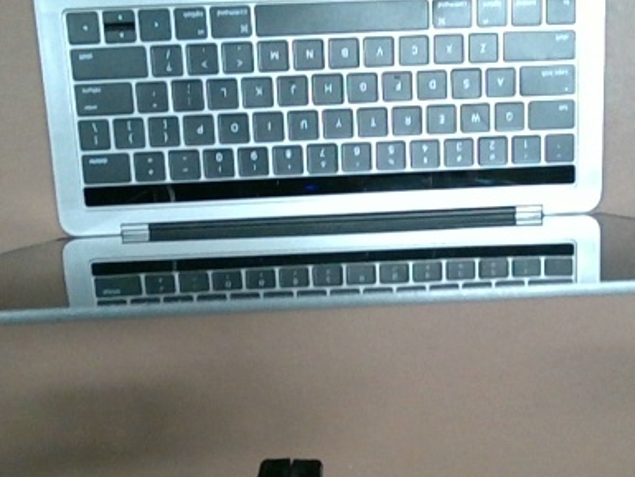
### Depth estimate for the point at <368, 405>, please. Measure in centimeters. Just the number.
37.9

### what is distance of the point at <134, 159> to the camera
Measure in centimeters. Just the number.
35.1

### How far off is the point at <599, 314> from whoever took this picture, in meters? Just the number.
0.373

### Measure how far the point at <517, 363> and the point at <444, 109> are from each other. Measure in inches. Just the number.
6.1

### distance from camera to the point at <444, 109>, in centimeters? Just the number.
35.0

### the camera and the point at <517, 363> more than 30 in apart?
No

